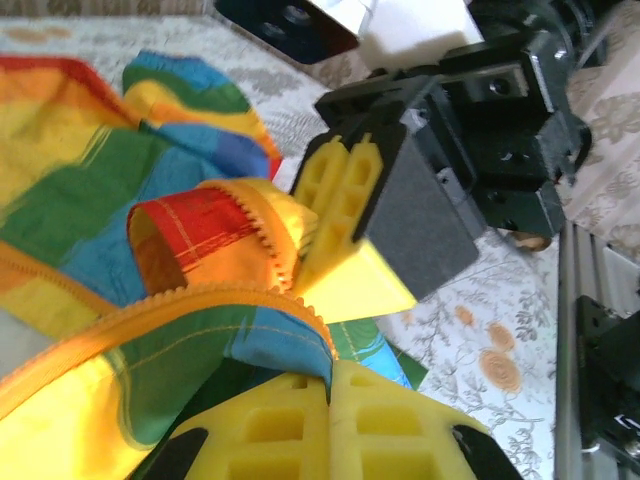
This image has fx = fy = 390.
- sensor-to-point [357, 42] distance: 0.123 m
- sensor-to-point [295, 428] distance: 0.072 m
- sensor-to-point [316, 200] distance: 0.141 m
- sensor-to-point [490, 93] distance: 0.120 m
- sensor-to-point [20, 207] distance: 0.260 m
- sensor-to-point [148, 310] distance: 0.092 m
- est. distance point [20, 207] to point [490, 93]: 0.293 m
